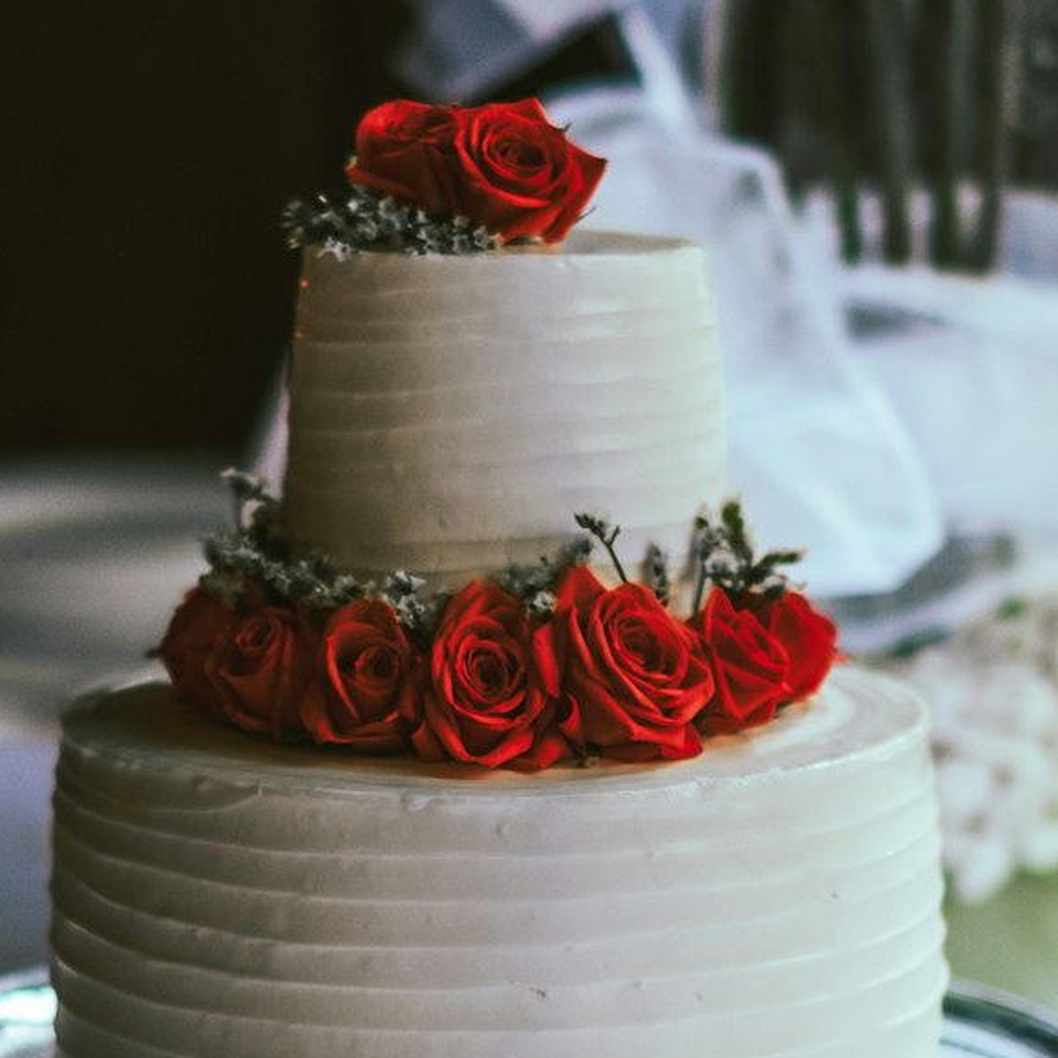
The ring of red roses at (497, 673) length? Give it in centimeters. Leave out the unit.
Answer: 14.9
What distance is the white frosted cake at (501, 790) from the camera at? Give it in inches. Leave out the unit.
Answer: 38.4
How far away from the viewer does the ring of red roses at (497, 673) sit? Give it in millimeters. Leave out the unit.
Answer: 990
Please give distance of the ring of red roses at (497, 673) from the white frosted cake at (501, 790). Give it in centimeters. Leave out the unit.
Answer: 3.1
